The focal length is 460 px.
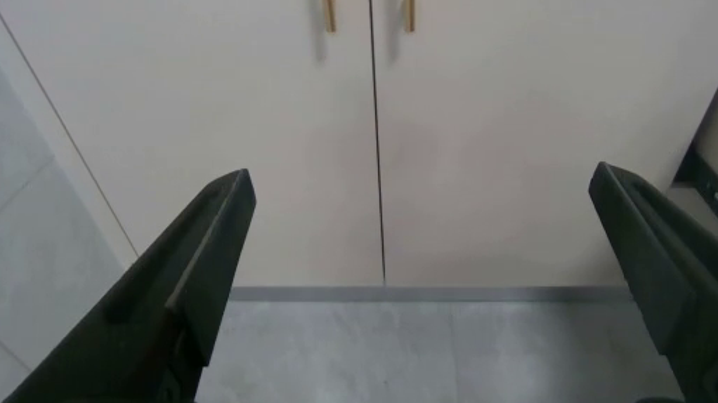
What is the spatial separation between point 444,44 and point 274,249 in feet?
1.299

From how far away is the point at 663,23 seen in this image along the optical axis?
1.444 ft

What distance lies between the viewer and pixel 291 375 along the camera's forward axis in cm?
75.8

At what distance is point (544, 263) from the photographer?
2.245 ft

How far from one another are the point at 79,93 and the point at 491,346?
2.317 feet

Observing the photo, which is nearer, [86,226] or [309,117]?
[309,117]

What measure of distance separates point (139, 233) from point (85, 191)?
0.095 m

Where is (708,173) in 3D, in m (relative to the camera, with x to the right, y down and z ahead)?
(0.424, -0.035, 0.511)

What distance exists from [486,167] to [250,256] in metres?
0.383

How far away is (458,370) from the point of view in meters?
0.735

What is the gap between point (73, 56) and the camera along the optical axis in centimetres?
51.8

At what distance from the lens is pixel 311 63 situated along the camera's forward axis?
504 mm

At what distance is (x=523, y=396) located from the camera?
687 mm

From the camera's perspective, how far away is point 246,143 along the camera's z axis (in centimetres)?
57.8

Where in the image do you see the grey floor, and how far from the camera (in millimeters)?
(406, 351), 769 millimeters

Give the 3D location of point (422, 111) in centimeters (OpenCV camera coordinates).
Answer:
(7.4, -10.6, 53.2)

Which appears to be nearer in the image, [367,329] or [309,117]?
[309,117]

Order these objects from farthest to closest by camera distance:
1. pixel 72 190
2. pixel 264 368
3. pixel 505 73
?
pixel 264 368 → pixel 72 190 → pixel 505 73
